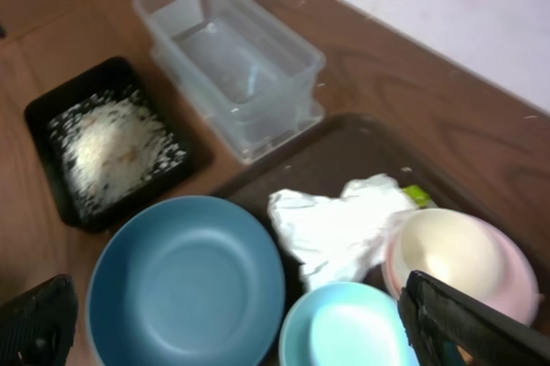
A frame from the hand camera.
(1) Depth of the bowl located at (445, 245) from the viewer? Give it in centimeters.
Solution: 27.9
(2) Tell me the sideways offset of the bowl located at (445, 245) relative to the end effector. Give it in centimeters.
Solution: 18.0 to the right
